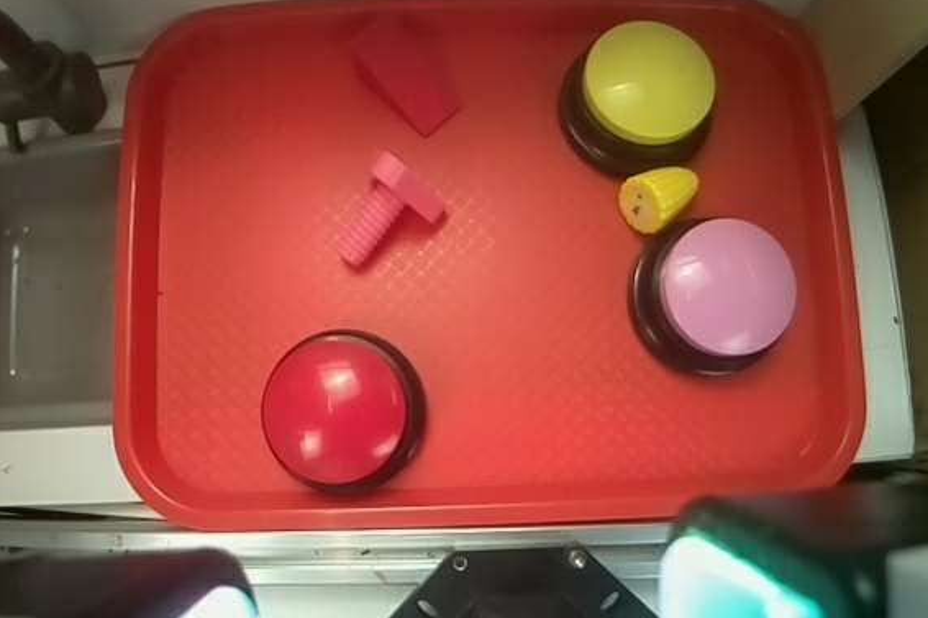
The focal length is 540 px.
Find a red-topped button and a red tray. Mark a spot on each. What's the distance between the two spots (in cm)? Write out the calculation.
Red-topped button: at (343, 407), depth ≈ 25.7 cm
Red tray: at (510, 431), depth ≈ 29.4 cm
Difference in the image plane ≈ 8.3 cm
Depth difference = 29.4 − 25.7 = 3.7 cm
Distance = √(difference in the image plane² + depth difference²) = √(8.3² + 3.7²) = 9.1 cm
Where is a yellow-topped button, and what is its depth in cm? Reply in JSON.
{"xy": [645, 90], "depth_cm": 27.8}
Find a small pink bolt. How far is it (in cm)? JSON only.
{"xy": [387, 207], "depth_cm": 28.5}
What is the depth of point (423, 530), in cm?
28.5
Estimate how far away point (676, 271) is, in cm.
27.3
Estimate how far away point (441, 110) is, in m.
0.303
